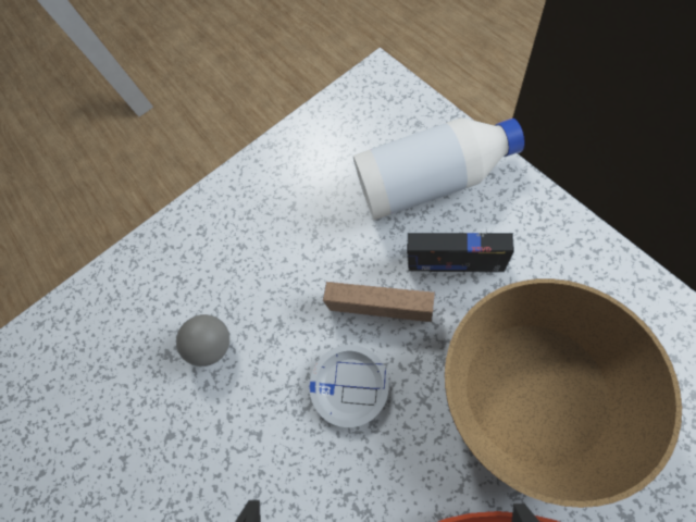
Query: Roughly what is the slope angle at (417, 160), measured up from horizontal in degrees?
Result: 18
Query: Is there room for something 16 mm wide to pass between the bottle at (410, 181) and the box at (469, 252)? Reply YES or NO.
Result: YES
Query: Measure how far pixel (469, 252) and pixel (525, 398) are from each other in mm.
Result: 116
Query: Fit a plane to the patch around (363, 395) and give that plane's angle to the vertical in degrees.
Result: 90
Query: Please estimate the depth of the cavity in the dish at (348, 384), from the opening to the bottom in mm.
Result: 7
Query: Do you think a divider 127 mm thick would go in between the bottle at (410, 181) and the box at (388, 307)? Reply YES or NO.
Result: NO
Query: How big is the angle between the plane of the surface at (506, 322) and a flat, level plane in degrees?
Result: 60
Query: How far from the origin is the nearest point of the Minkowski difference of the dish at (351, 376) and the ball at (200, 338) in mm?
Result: 73
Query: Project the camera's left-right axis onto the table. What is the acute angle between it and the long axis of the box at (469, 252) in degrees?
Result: 4
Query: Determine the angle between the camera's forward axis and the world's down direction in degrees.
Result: 24
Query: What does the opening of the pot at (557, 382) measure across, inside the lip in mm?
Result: 133
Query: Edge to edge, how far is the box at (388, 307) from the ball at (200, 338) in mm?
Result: 84
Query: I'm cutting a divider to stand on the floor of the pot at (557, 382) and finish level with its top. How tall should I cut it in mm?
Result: 57
